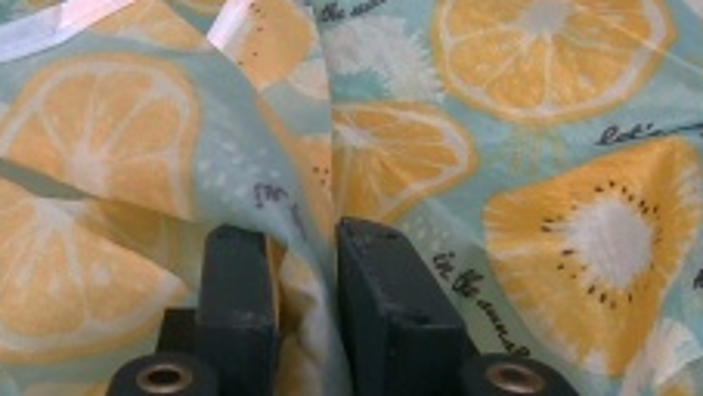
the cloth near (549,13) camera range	0.16 meters
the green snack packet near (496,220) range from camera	No green snack packet visible
